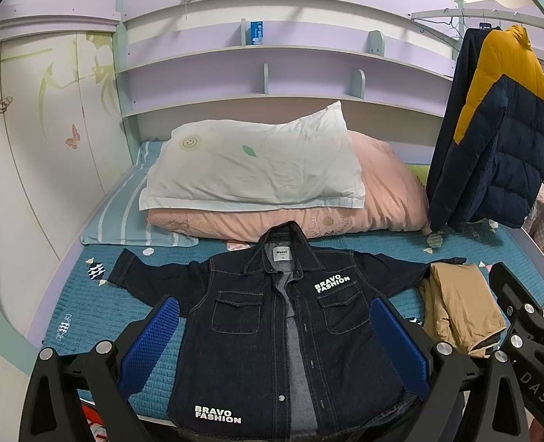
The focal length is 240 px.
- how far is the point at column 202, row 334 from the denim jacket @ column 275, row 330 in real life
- ~172 millimetres.
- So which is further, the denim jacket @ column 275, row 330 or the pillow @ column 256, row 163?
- The pillow.
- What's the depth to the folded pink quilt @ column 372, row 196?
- ~697 millimetres.
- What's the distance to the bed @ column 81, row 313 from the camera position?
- ~499 millimetres.
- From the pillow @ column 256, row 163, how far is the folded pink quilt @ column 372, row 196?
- ~377 millimetres.
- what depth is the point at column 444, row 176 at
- ~572 millimetres.
